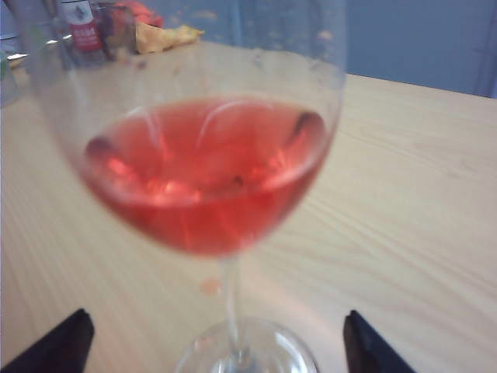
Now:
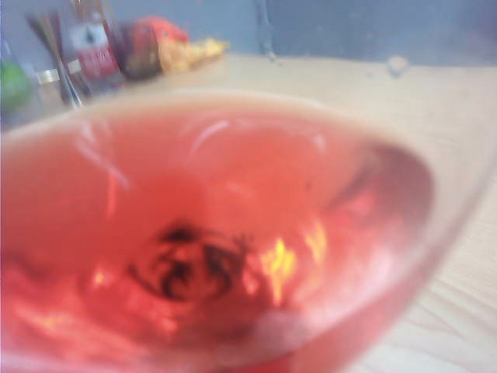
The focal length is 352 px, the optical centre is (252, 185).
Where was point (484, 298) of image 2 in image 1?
[392, 235]
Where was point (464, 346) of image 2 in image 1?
[374, 262]
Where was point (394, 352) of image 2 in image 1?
[325, 266]
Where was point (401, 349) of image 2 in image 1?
[331, 264]
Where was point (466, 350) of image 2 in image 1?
[374, 264]
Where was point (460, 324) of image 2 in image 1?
[373, 250]
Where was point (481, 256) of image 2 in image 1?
[394, 209]
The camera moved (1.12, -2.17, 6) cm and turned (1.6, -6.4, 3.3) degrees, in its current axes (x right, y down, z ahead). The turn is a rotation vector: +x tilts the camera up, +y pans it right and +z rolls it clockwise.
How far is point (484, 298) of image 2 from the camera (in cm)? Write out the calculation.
Same point in image 1: (392, 235)
Lens distortion: small
Corrected for the turn = (392, 235) rotated by (-1.6, 6.4, -3.3) degrees = (444, 238)
Disparity in y = 238 - 298 = -60 px
Pixels from centre = 238 - 185 = 53 px
Depth = (focal length × move down - pixels from centre × move ahead) / disparity = (352 × (-2.17) - 53 × 6) / (-60) = (-763.84 - 318) / (-60) = -1081.84 / (-60) = 18.0 cm
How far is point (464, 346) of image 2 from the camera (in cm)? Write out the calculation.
Same point in image 1: (374, 262)
Lens distortion: small
Corrected for the turn = (374, 262) rotated by (-1.6, 6.4, -3.3) degrees = (426, 268)
Disparity in y = 268 - 346 = -78 px
Pixels from centre = 268 - 185 = 83 px
Depth = (focal length × move down - pixels from centre × move ahead) / disparity = (352 × (-2.17) - 83 × 6) / (-78) = (-763.84 - 498) / (-78) = -1261.84 / (-78) = 16.2 cm
